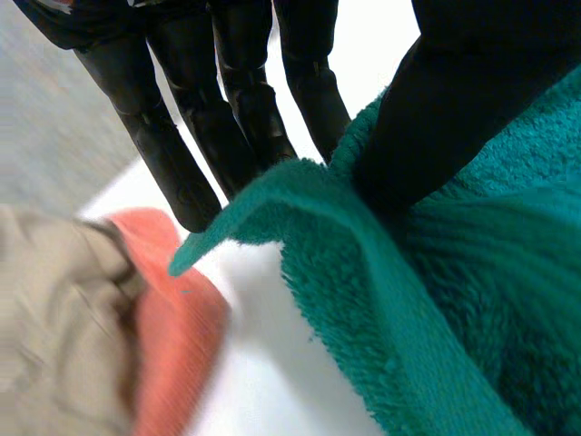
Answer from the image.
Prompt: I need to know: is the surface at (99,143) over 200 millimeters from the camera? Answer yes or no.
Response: yes

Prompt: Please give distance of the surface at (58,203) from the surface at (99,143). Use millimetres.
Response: The distance is about 111 millimeters.

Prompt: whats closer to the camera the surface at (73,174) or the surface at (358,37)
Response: It looks like the surface at (358,37) is nearer.

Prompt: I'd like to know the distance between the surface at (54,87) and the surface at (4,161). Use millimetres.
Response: 124 millimeters or so.

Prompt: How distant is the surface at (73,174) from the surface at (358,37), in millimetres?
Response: They're about 449 millimeters apart.

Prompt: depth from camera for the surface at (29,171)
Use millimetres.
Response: Estimated at 506 millimeters.

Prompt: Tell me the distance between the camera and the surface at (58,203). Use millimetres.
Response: That's 537 millimeters.

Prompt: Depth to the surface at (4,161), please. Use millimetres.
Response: 489 millimeters from the camera.

